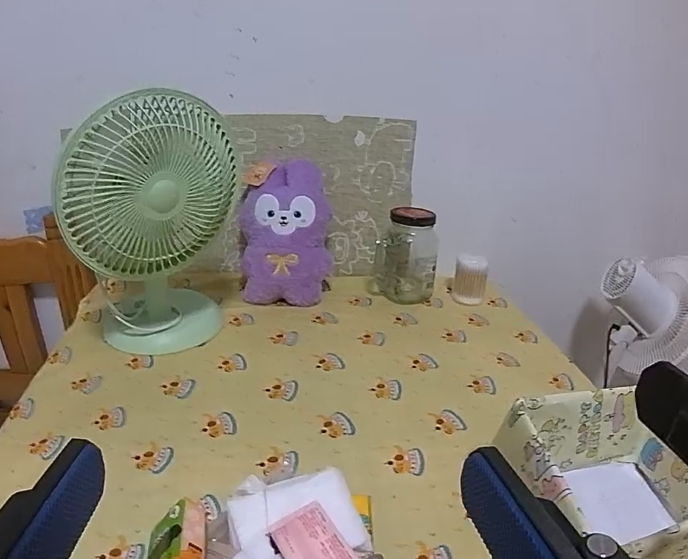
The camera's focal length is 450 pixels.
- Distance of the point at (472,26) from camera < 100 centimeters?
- yep
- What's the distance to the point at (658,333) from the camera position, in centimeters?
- 72.7 centimeters
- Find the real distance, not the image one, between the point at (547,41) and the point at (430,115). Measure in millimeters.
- 291 millimeters
